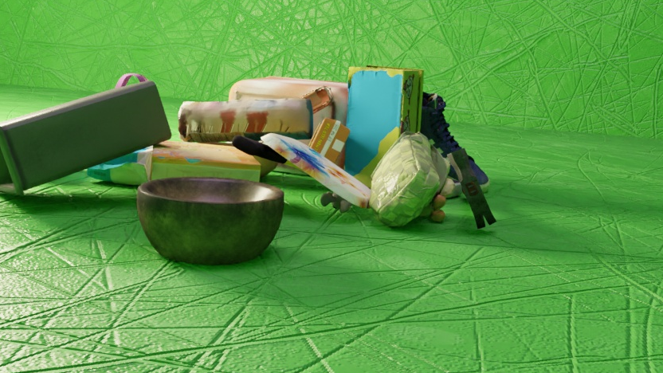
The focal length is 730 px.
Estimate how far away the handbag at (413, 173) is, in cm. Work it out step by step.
Edges: (433, 146), (379, 220)
Actual size ~ 13.2 cm
Apparent size = sqrt((433 - 379)**2 + (220 - 146)**2) = 92 px
Depth = focal length * actual size / apparent size = 730 * 13.2 / 92 = 104.7 cm
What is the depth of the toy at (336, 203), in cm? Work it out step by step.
Edges: (320, 197), (350, 207)
Actual size ~ 4.7 cm
Apparent size = sqrt((350 - 320)**2 + (207 - 197)**2) = 32 px
Depth = focal length * actual size / apparent size = 730 * 4.7 / 32 = 107.2 cm
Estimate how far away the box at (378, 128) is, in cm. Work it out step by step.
Edges: (375, 66), (368, 186)
Actual size ~ 21.6 cm
Apparent size = sqrt((375 - 368)**2 + (186 - 66)**2) = 120 px
Depth = focal length * actual size / apparent size = 730 * 21.6 / 120 = 131.4 cm
